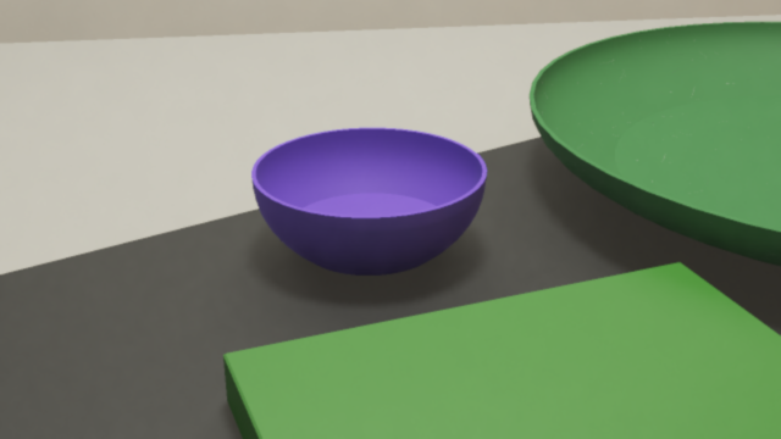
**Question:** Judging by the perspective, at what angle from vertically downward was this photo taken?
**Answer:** roughly 65 degrees

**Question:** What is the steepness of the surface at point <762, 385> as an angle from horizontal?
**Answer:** roughly 0 degrees

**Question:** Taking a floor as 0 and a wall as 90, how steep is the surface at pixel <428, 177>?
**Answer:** roughly 61 degrees

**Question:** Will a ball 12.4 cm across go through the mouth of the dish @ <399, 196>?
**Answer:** no

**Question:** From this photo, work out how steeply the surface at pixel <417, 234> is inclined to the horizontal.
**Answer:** roughly 77 degrees

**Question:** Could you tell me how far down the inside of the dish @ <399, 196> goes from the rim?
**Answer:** roughly 1.8 cm

